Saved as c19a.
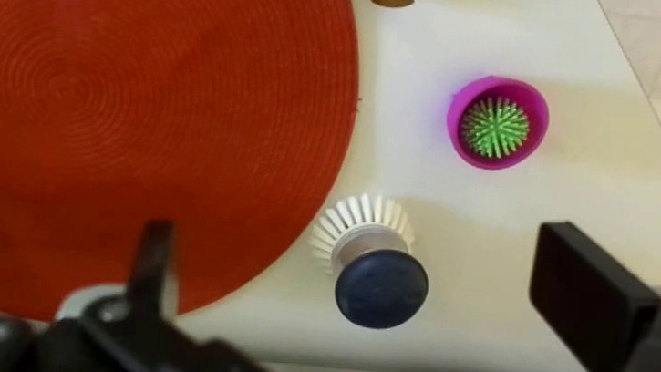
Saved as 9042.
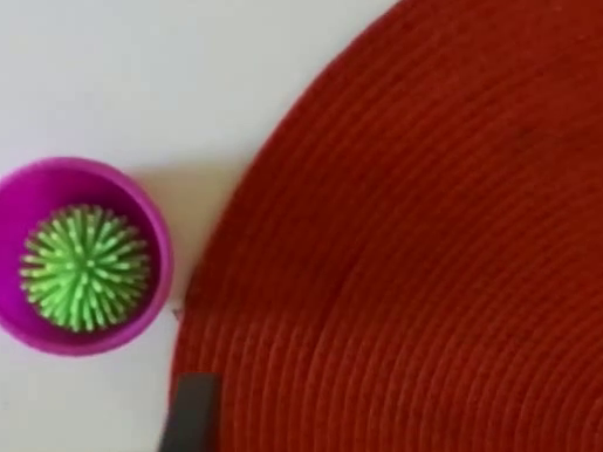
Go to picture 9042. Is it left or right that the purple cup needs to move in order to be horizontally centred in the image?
right
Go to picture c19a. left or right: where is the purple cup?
right
